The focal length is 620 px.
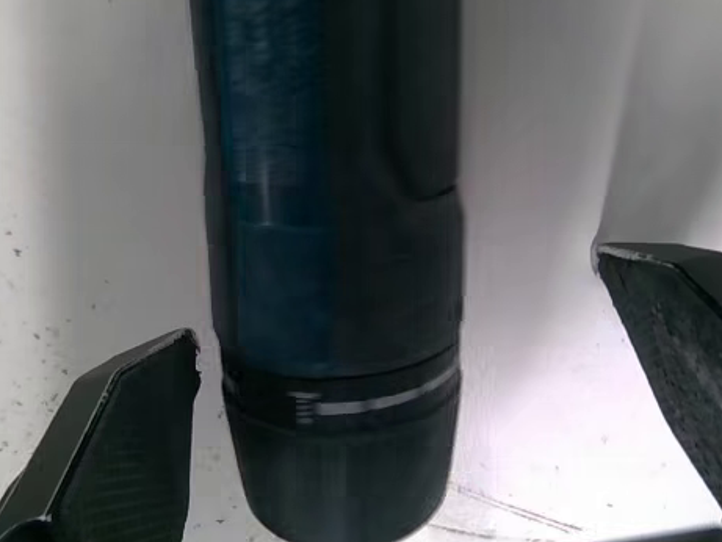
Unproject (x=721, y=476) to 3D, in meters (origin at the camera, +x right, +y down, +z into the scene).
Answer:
(0.044, 0.025, 0.076)

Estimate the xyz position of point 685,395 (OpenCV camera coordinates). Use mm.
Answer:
(43, 17, 82)

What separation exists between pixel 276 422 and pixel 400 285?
25mm

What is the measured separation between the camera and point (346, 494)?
86mm

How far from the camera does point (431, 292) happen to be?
0.083 meters

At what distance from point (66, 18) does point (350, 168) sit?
6.6 centimetres

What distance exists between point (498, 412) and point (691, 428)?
3.9 centimetres

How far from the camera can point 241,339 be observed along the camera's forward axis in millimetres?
82

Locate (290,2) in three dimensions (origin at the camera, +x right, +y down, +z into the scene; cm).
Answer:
(-0.8, -3.0, 6.8)

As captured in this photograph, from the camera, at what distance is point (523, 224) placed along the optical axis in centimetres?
10.3

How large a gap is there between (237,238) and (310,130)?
0.67 inches

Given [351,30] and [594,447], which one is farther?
[594,447]

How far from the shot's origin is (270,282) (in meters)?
0.078

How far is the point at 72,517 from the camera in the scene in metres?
0.063

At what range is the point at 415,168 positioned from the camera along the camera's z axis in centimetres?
7.7

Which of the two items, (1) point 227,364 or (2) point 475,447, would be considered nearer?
(1) point 227,364

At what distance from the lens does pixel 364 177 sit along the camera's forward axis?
74 millimetres

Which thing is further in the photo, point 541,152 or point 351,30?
point 541,152

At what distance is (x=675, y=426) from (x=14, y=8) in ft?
0.414

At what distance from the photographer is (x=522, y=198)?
10.1 centimetres
